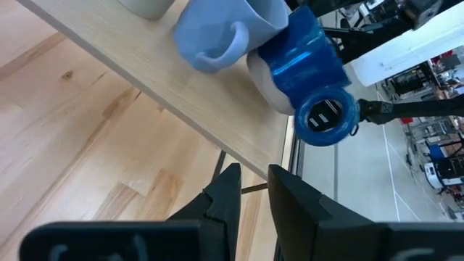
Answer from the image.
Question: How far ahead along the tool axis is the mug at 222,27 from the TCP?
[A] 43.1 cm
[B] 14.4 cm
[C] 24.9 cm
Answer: [B] 14.4 cm

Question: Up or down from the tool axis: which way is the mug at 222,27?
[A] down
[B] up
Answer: [B] up

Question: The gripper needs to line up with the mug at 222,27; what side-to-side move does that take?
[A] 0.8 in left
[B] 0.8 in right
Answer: [A] 0.8 in left

